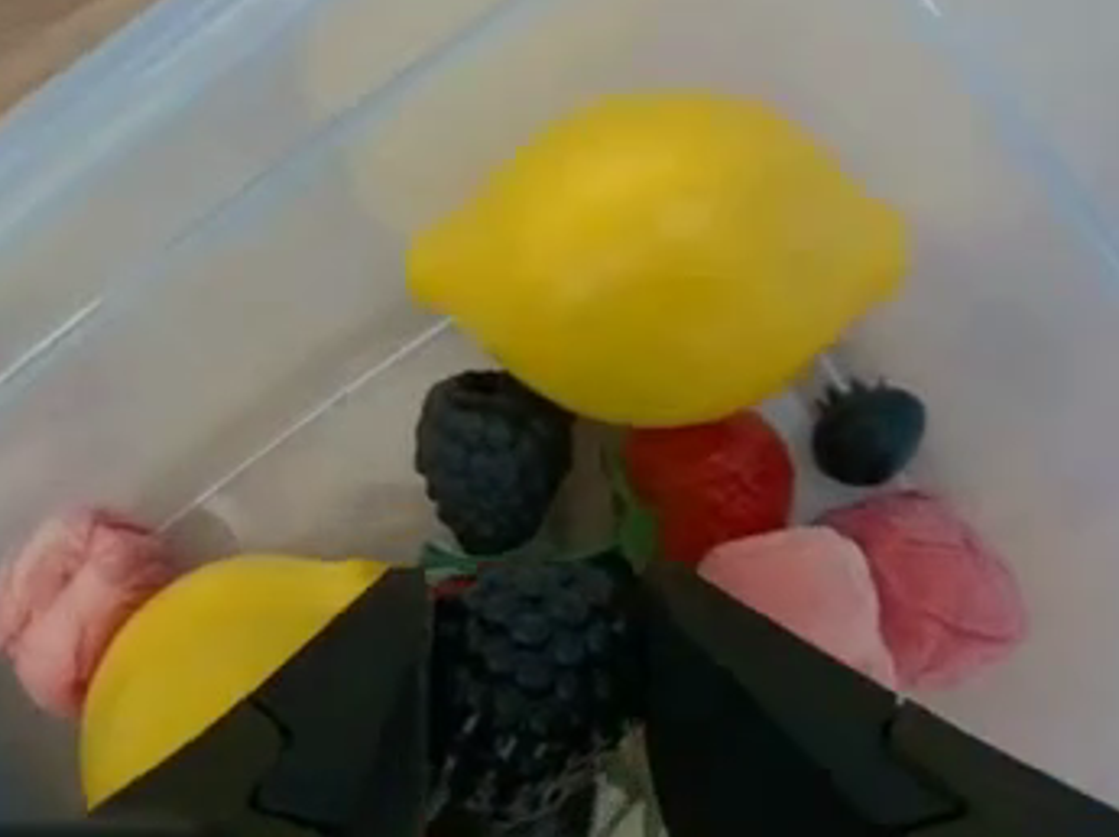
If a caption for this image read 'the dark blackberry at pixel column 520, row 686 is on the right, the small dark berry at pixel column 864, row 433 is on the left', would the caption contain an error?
Yes.

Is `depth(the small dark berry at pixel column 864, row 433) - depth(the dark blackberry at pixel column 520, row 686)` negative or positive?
Positive.

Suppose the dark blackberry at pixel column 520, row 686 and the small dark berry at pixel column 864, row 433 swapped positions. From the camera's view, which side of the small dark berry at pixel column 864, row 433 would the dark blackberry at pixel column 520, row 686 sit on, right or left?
Right.

